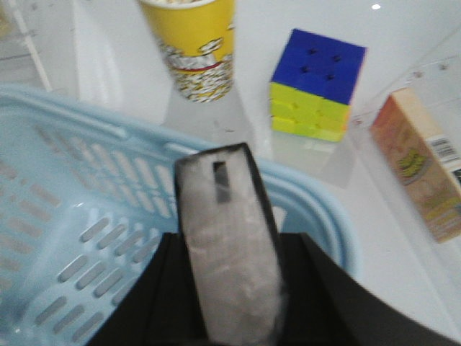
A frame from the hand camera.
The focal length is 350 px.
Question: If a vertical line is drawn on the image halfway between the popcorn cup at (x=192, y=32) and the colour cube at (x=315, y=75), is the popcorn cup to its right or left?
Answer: Left

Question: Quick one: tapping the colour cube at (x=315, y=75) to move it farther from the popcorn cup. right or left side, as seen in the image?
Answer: Left

